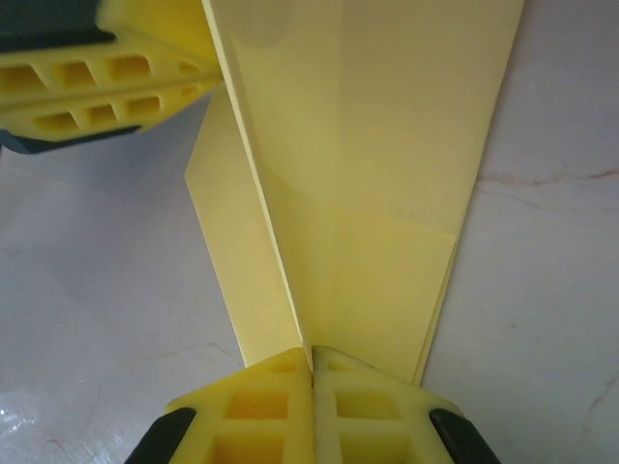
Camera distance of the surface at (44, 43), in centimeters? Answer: I'd estimate 7.8 centimeters.
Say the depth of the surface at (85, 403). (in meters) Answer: About 0.151 meters from the camera.
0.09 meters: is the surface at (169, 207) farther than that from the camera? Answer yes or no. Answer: yes
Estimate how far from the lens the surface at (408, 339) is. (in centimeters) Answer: Approximately 8.7 centimeters.
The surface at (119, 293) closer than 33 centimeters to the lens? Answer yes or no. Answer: yes
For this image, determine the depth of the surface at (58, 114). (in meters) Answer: It's roughly 0.104 meters from the lens.
